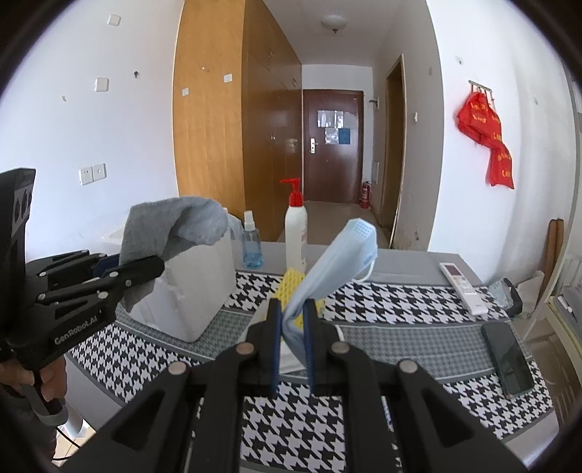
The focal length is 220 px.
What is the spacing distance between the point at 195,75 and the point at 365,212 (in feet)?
9.87

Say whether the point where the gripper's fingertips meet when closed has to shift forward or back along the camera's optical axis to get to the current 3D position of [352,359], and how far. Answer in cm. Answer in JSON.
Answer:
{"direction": "back", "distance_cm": 6.2}

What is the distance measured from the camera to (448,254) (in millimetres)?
535

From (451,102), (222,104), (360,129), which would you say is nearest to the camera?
(451,102)

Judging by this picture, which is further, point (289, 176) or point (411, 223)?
point (289, 176)

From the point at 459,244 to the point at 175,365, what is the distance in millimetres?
1650

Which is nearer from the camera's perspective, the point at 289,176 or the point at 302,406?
the point at 302,406

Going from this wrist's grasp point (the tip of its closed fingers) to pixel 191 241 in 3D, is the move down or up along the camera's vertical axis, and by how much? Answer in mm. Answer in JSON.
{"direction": "up", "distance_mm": 42}

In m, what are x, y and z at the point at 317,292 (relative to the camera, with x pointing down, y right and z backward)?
(0.025, 0.015, -0.122)

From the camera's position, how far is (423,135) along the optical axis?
1262 millimetres

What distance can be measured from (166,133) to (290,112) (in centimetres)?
178.8

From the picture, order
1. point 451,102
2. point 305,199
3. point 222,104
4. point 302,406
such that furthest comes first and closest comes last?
point 305,199 > point 222,104 > point 451,102 > point 302,406

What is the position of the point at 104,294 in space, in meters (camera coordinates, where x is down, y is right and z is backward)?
(0.028, -0.114, -0.098)

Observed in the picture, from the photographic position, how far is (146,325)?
0.32 m

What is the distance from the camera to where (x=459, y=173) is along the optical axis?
102.2 centimetres

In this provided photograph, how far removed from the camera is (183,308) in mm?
270

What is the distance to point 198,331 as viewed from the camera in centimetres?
30.3

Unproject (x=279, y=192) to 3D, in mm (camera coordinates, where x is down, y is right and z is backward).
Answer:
(-601, -133, -2390)

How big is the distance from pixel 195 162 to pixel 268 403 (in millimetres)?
1631

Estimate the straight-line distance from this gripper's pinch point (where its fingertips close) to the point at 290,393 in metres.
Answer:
0.17

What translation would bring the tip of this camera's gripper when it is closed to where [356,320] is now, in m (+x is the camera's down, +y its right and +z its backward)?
(0.084, 0.107, -0.216)

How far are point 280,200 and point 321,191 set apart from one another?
158.7 cm

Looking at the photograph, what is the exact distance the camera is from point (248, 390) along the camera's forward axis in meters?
0.06

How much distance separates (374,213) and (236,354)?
3468mm

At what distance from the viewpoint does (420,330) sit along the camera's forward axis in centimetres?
30.7

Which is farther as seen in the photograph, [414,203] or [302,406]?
[414,203]

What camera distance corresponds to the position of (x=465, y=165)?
39.03 inches
